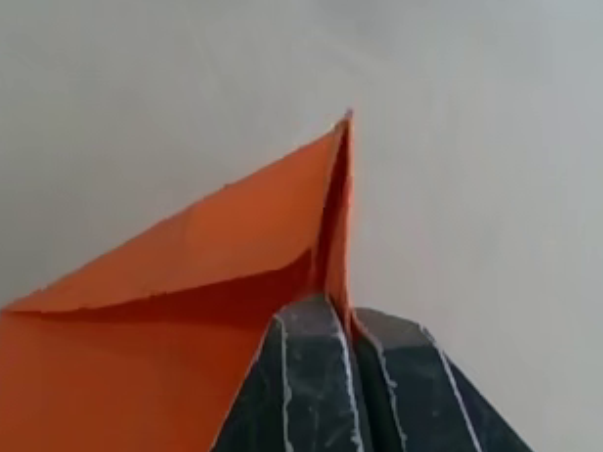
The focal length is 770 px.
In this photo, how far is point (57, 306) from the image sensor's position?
5.69 inches

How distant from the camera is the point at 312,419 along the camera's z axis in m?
0.066

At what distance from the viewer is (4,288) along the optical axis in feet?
0.503

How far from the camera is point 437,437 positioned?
6.6 centimetres

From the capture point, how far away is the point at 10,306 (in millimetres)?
149

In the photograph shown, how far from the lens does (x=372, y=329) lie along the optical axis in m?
0.081
